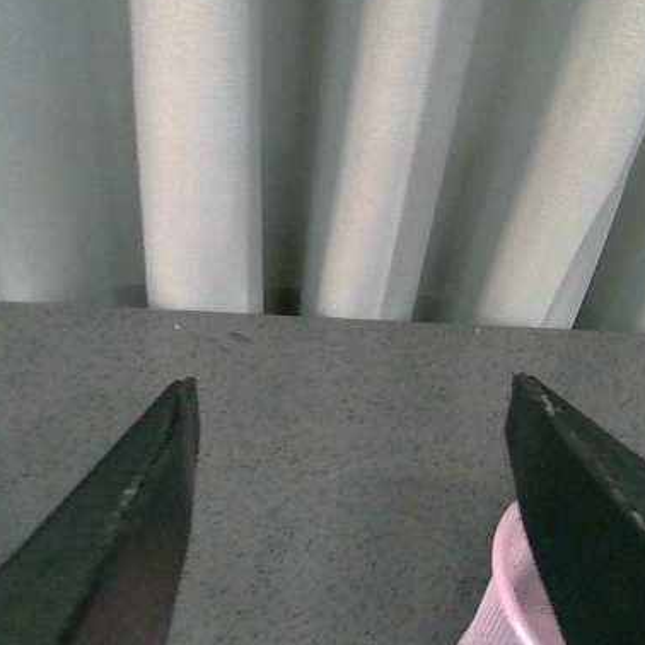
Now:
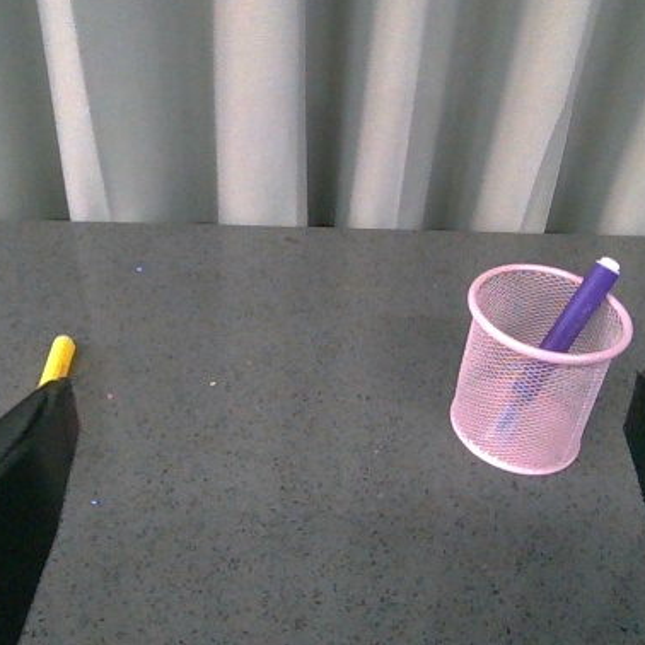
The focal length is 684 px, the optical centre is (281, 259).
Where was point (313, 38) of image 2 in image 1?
[273, 70]
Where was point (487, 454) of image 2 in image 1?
out of view
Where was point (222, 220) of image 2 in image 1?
[151, 299]
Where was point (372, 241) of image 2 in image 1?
[347, 340]
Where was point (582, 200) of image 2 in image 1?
[621, 284]
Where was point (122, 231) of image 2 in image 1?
[12, 316]
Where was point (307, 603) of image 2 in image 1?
out of view
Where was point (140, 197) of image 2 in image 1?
[38, 271]
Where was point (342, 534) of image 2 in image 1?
out of view
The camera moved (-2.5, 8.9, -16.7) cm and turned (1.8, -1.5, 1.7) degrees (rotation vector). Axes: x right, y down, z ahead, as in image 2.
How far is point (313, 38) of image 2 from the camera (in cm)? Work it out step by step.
In image 1: (273, 70)
Lens distortion: small
With the camera's turn undone = (273, 70) rotated by (-1.8, 1.5, -1.7) degrees = (286, 93)
Parallax in y = 93 - 38 = 55 px
Pixels from centre = 93 - 259 = -166 px
Depth = (focal length · move down - pixels from centre · move ahead) / parallax = (684 · 8.9 - (-166) · (-16.7)) / 55 = (6087.6 - 2772.2) / 55 = 3315.4 / 55 = 60.3 cm
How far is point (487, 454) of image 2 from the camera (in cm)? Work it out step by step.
In image 1: out of view, so can't triangulate
Depth by eye ≈ 41.5 cm
